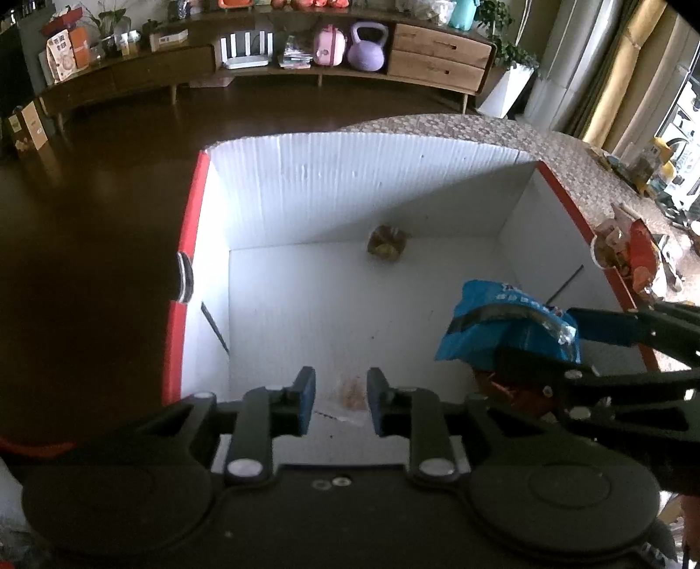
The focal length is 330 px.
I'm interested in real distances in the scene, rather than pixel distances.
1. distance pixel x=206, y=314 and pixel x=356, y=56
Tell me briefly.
About 1567 mm.
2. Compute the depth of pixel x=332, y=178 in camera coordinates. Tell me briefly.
I'd estimate 231 mm.
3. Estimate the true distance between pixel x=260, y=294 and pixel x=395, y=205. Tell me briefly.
Close to 133 mm.
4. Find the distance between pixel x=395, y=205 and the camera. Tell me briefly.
I'd estimate 263 mm.
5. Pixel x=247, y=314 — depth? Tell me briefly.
I'd estimate 245 mm.
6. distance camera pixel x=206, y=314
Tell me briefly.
About 172 mm from the camera.
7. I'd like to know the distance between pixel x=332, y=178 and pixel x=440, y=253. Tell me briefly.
My estimate is 126 mm.
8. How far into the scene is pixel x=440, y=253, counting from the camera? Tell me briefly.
295 mm from the camera.
